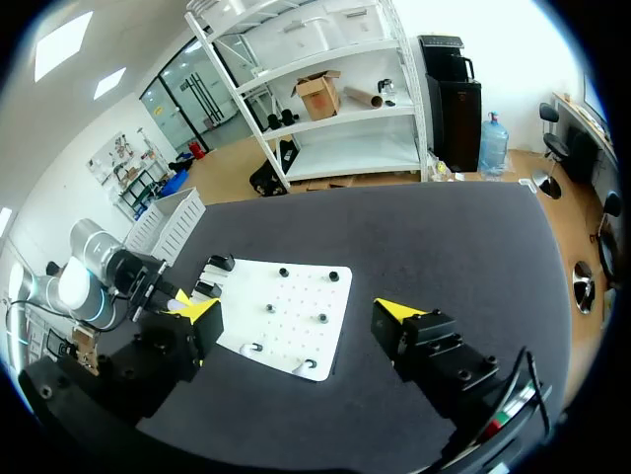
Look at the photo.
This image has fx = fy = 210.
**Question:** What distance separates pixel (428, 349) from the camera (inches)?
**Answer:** About 2.2 in.

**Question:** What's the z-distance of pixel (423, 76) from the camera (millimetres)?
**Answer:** The camera is 1045 mm from pixel (423, 76).

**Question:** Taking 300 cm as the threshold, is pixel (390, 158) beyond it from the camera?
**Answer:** no

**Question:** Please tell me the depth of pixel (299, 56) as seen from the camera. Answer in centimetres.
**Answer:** About 117.9 cm from the camera.

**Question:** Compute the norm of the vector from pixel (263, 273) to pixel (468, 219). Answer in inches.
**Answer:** Straight line: 13.8 in.

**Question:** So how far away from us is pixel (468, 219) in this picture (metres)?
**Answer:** That's 0.254 m.

